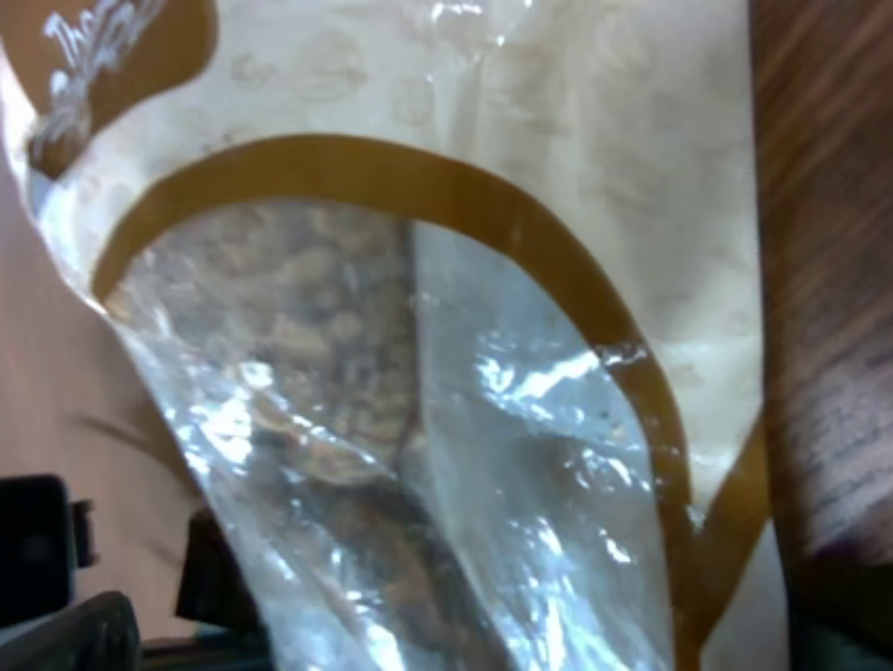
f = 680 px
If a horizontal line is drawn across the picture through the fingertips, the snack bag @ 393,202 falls above it.
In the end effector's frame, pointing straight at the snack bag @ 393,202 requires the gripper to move up.
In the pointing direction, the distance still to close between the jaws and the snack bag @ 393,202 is 6 millimetres.
